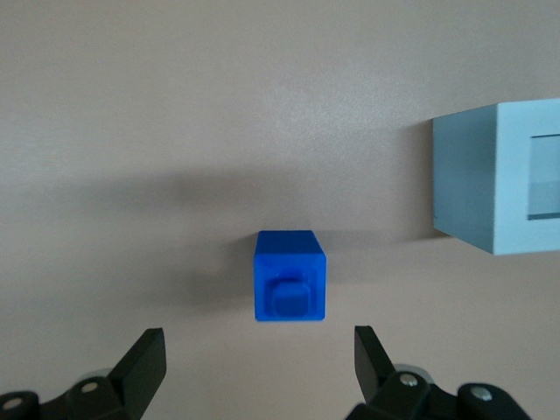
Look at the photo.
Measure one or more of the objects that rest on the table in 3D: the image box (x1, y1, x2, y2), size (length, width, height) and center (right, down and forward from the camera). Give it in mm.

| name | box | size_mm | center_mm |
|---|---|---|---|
| blue plastic block | [254, 231, 326, 321] | [45, 44, 80] | [6, 43, 241] |

